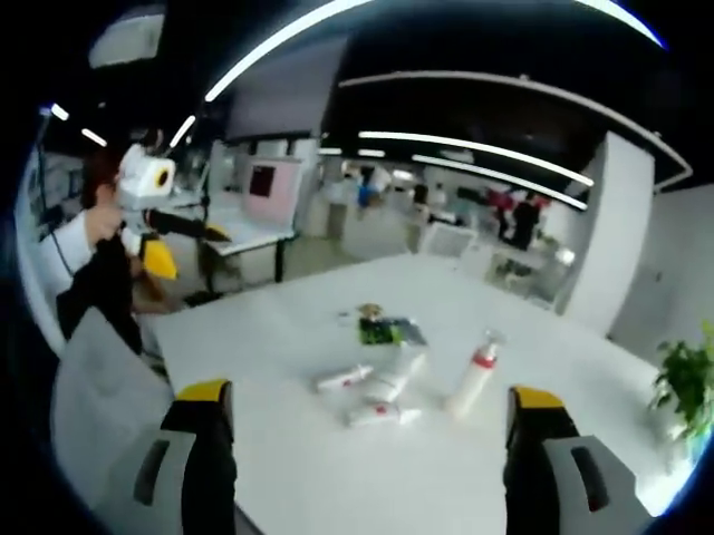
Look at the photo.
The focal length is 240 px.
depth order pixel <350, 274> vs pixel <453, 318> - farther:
pixel <350, 274>
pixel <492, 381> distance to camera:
43.7 centimetres
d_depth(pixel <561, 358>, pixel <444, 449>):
25.7 centimetres
